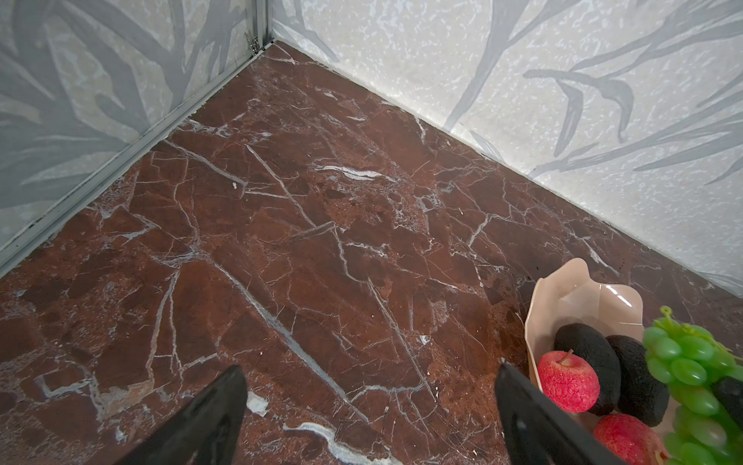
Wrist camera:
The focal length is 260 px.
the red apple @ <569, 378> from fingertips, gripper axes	212 millimetres to the right / 164 millimetres down / 116 millimetres forward
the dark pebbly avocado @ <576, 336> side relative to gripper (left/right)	right
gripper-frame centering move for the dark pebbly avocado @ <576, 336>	258 millimetres to the right / 164 millimetres down
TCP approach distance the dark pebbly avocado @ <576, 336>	168 millimetres
